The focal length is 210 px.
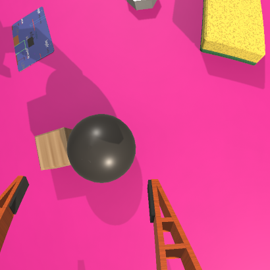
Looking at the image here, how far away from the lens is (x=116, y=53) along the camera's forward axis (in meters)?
0.204

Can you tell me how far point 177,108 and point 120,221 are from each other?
122mm

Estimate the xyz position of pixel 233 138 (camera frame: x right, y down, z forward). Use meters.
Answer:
(0.095, 0.003, 0.183)

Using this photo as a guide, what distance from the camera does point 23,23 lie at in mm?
225

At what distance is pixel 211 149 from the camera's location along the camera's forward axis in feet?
0.606

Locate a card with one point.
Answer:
(31, 39)

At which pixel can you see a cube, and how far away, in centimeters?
(53, 148), 17.0 centimeters

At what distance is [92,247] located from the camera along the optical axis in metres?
0.190

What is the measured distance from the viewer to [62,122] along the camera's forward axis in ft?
0.673

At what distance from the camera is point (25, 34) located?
22.3 centimetres

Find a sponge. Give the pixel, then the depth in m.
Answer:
(232, 21), 0.164 m

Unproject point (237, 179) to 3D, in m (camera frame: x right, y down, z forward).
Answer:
(0.099, 0.042, 0.179)

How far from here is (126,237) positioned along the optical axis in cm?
18.7

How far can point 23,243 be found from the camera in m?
0.200

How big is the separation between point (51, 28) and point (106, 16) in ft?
0.235

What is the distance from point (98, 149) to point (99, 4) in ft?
0.605

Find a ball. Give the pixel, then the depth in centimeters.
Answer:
[101,148], 14.0 centimeters
